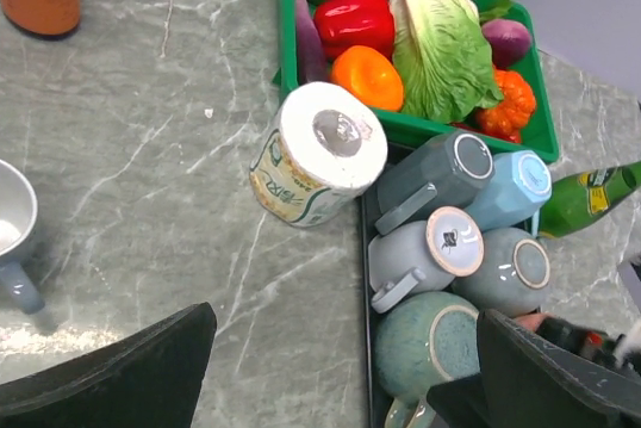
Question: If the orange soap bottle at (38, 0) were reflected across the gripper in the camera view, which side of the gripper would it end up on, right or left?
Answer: Right

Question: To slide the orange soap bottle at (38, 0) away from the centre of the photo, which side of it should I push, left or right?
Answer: Right

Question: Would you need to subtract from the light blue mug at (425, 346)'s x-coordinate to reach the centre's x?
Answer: Yes

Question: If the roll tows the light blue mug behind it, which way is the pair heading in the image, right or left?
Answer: Left

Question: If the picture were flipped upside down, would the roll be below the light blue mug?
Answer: Yes

